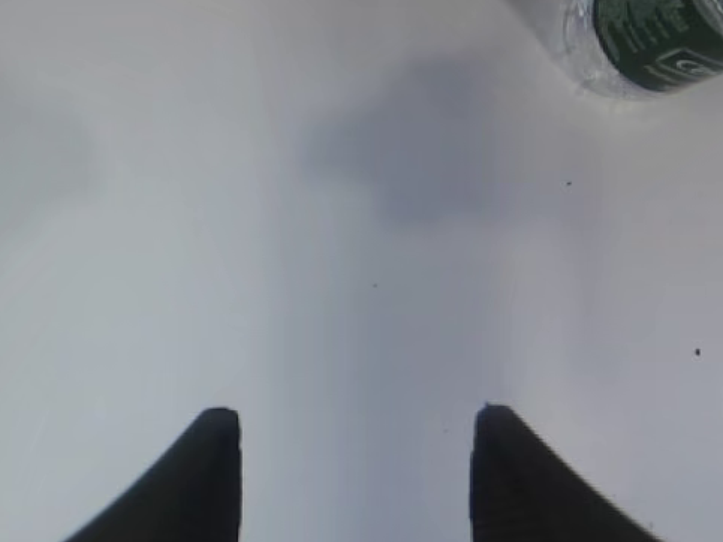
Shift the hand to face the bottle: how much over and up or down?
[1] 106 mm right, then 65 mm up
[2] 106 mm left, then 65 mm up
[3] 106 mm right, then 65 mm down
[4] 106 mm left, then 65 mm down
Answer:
[1] 106 mm right, then 65 mm up
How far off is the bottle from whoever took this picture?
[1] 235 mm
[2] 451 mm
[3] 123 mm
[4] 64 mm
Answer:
[1] 235 mm
